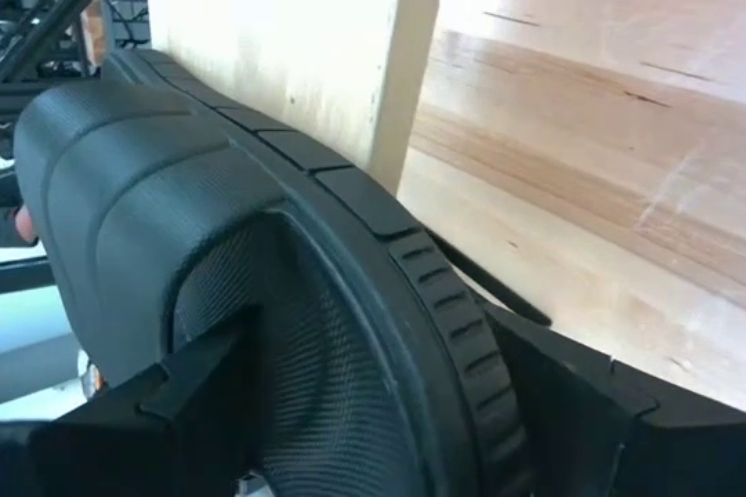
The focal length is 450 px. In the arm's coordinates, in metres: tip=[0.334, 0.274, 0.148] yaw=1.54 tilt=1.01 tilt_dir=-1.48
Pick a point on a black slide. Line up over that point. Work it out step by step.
Black slide: at (260, 278)
Spot straight below the gripper: (381, 321)
Gap right in the image ≈ -0.010 m
Gap up in the image ≈ 0.016 m
Image right, in the arm's axes = (cos(yaw), sin(yaw)) = (cos(1.54), sin(1.54)) = (0.031, 1.000)
Image up, in the arm's axes = (-sin(yaw), cos(yaw)) = (-1.000, 0.031)
Move = gap right × image right + gap up × image up = -0.010 × (0.031, 1.000) + 0.016 × (-1.000, 0.031) = (-0.016, -0.010) m
New position = tip + move = (0.334, 0.274) + (-0.016, -0.010) = (0.318, 0.264) m
Length of the move = √((-0.016)² + (-0.010)²) = 0.019 m
Lined up before moving (within 0.02 m)? 0.019 < 0.02, so yes
